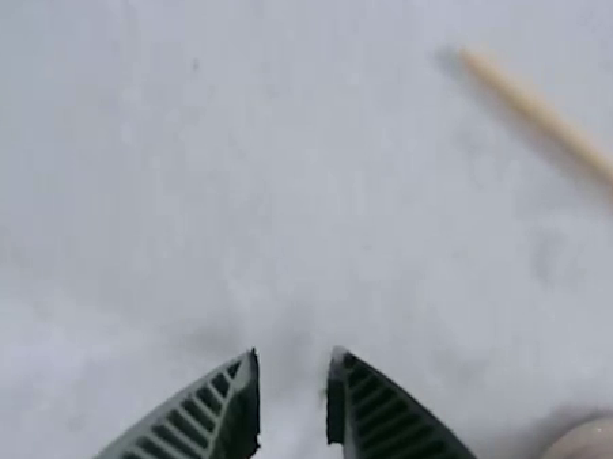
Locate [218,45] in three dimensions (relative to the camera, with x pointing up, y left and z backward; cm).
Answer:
(3.9, 1.9, -13.1)

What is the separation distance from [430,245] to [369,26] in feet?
0.166

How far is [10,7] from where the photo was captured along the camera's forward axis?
0.125 metres

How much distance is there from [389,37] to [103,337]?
0.093m

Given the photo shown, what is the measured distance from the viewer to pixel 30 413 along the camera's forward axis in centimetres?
14.6

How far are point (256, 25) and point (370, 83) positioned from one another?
2.7cm

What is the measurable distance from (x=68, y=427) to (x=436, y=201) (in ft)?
0.340

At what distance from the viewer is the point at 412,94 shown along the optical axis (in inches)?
5.39

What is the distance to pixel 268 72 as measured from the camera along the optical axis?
5.24 inches

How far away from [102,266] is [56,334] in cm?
2.0

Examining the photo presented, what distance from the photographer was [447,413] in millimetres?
156

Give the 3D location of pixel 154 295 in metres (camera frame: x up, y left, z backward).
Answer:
(-0.015, 0.035, -0.142)

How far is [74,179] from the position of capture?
0.440ft

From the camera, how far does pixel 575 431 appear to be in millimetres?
158

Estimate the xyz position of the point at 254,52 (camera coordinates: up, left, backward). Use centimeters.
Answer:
(3.7, 1.1, -13.2)

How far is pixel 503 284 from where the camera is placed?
14.9 centimetres

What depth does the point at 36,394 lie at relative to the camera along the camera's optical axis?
0.145 metres

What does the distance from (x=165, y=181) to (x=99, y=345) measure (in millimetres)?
43
